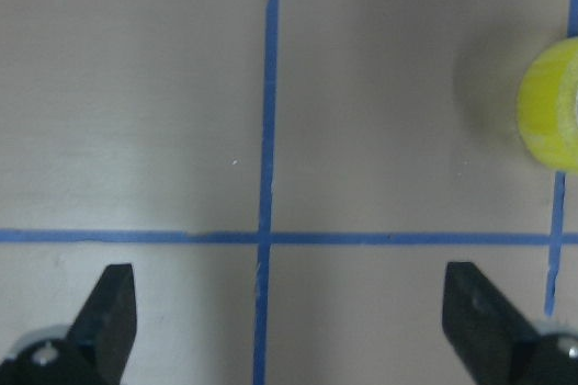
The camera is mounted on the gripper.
Input: Would you need to slide right to line up with the tape near (555, 111)? True or false?
Output: True.
Input: I'd like the distance from the camera to the tape near (555, 111).
Output: 362 mm.
Input: wrist camera: gripper needs up or down to point at the tape near (555, 111)?
Output: Up.
